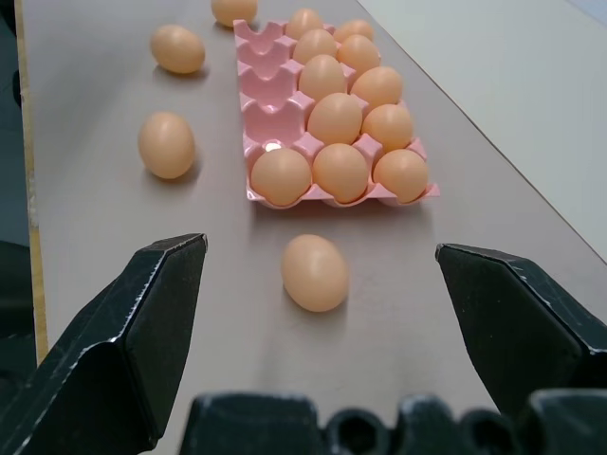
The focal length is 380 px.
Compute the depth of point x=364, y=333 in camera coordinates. 22.2 centimeters.
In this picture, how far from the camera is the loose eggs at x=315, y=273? 20.9 centimeters.
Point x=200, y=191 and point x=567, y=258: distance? 28.0 centimeters.
